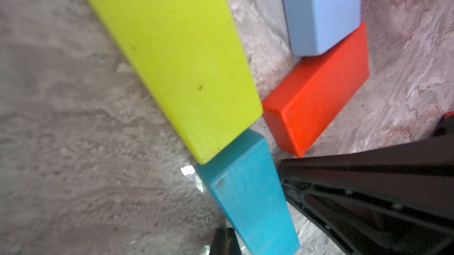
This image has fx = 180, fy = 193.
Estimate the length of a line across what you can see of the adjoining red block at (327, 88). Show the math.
Physical size ≈ 3.1 cm
Opposite edges: (299, 64), (345, 104)
Size in the image = √((345 − 299)² + (104 − 64)²) = 61 px
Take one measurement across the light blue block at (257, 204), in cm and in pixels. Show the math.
Physical size ≈ 2.8 cm
Opposite edges: (231, 222), (281, 189)
Size in the image = √((281 − 231)² + (222 − 189)²) = 60 px
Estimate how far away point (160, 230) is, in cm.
7.7
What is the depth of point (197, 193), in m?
0.081
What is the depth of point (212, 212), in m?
0.089
